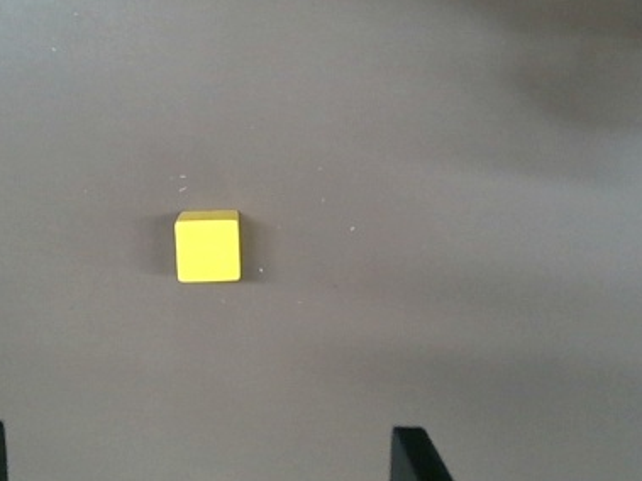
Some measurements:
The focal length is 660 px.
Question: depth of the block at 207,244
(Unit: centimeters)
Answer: That's 50.8 cm.

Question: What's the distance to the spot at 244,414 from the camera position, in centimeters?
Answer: I'd say 59.6 cm.

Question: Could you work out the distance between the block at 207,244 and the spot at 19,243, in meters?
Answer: Close to 0.177 m.

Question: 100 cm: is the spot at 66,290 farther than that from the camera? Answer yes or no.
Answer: no

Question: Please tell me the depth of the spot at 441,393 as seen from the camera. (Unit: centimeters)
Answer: 60.7 cm, roughly.

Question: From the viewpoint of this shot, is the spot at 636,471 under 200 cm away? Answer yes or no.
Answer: yes

